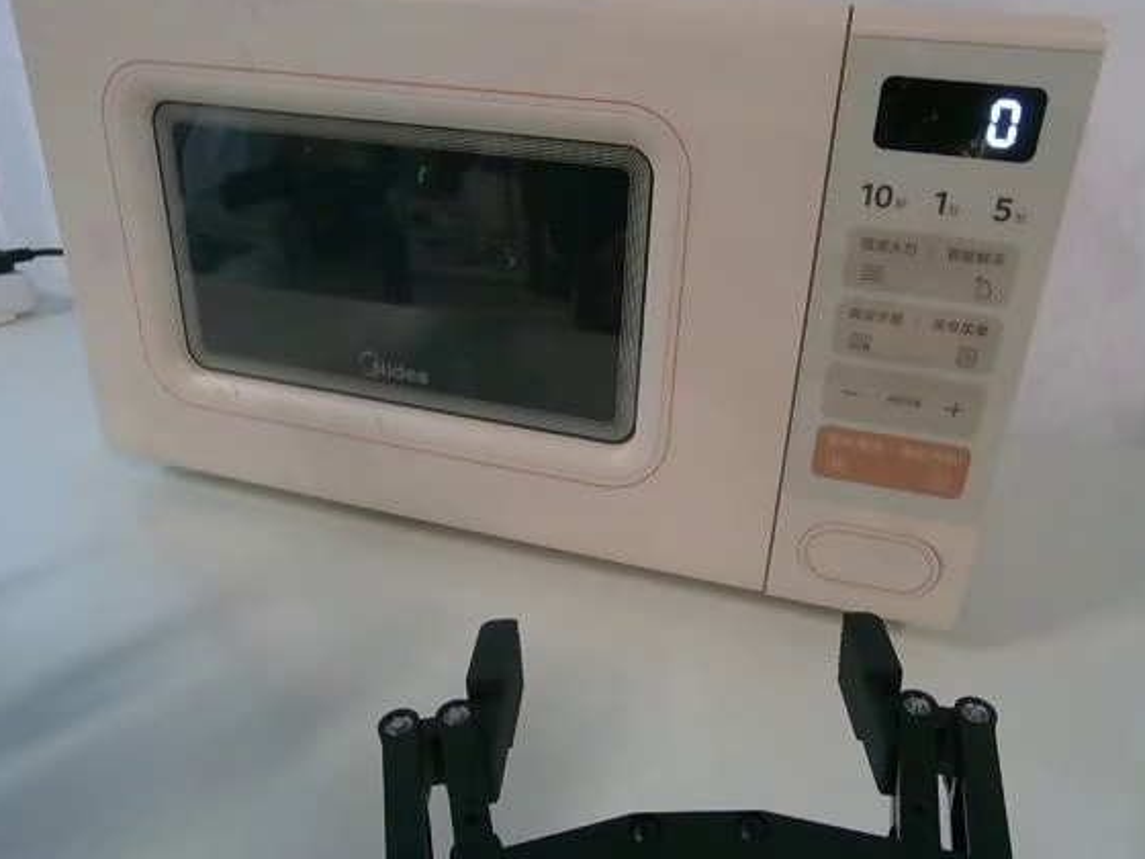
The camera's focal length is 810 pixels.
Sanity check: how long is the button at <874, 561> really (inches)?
Somewhere around 2.2 inches.
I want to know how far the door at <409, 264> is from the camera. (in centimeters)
It's roughly 33.5 centimeters from the lens.
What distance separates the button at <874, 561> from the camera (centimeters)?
That's 33.0 centimeters.
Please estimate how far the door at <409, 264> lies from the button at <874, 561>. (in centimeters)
Estimated: 22.7 centimeters.
